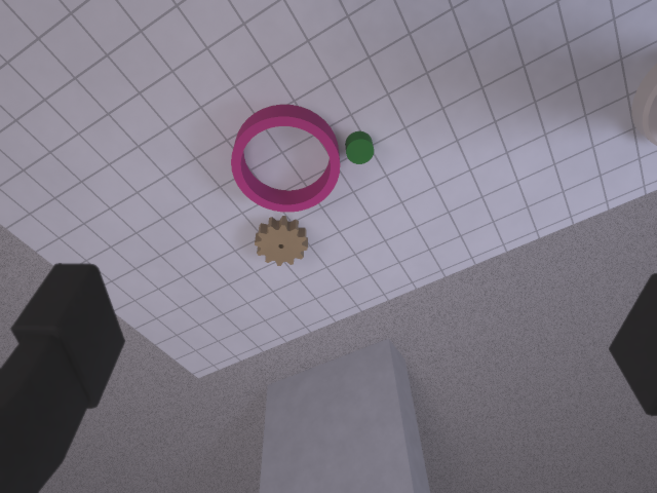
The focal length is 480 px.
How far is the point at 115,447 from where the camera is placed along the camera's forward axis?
2.412 metres

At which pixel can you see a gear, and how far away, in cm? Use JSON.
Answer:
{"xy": [281, 240], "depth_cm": 47.0}

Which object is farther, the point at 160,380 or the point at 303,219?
the point at 160,380

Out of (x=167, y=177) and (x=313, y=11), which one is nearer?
(x=313, y=11)

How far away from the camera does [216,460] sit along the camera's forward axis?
2.527 m

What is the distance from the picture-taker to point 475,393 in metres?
2.213

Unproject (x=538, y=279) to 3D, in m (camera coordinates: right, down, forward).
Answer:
(0.768, 0.122, 1.762)

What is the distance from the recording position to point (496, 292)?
1.796 m

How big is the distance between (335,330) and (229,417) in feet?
2.558

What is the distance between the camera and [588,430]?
8.047 feet

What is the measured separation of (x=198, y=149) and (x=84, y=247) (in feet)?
0.560

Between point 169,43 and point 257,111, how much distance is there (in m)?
0.082

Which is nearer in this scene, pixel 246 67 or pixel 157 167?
pixel 246 67

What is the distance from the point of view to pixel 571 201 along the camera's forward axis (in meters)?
0.471

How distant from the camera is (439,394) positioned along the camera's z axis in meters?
2.209

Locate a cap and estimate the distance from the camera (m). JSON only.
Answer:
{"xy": [359, 147], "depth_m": 0.409}

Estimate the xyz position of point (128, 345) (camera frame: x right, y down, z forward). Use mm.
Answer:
(-797, 396, 1924)

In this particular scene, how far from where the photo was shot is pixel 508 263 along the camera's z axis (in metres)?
1.706

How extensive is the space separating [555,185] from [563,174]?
0.042 ft
